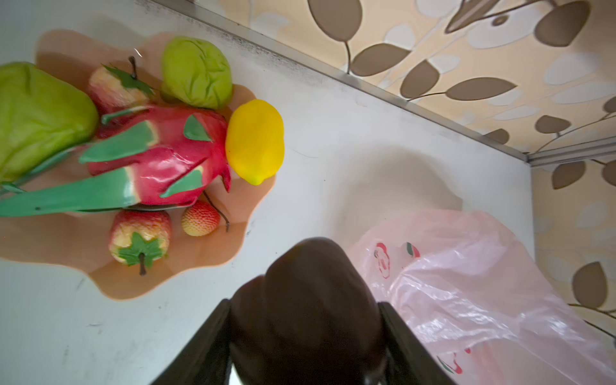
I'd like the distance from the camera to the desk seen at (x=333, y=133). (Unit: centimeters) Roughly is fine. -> 38 cm
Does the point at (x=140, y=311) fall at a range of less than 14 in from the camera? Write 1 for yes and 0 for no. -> 1
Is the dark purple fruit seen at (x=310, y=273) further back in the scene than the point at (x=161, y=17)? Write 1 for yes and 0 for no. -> 0
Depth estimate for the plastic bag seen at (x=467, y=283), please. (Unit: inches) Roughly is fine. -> 9 in
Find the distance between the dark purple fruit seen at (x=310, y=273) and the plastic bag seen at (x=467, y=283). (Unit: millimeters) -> 245 mm
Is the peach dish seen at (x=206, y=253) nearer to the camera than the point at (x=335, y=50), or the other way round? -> the peach dish seen at (x=206, y=253)
